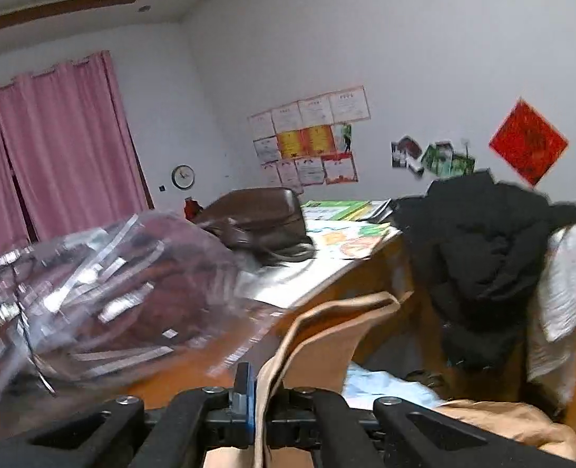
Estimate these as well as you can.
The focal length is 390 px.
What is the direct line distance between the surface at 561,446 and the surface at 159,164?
298cm

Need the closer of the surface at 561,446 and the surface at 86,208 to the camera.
the surface at 561,446

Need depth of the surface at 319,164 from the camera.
266cm

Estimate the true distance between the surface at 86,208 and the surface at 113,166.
37cm

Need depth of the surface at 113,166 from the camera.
263cm

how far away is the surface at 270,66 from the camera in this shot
262cm

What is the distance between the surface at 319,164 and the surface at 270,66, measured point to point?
79cm

